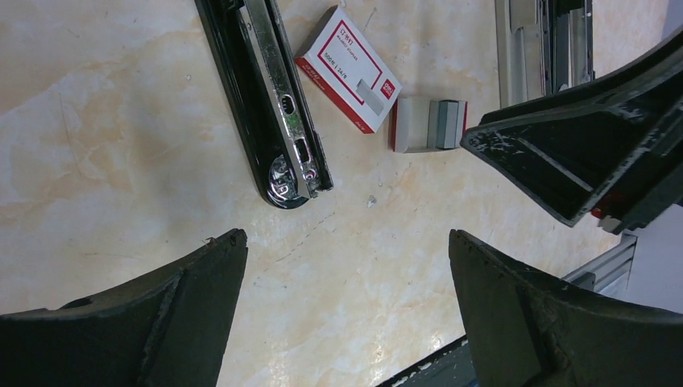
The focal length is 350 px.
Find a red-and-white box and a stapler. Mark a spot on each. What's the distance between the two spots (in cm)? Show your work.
Red-and-white box: at (337, 60), depth ~ 19.8 cm
Stapler: at (242, 22), depth ~ 15.4 cm
Offset across the image ~ 4.1 cm
Depth offset = 19.8 - 15.4 = 4.4 cm
Total distance = sqrt(offset across the image**2 + depth offset**2) = sqrt(4.1**2 + 4.4**2) = 6.0 cm
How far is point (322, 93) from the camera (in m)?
0.211
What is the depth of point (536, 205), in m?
0.406
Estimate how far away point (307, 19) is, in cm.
19.6
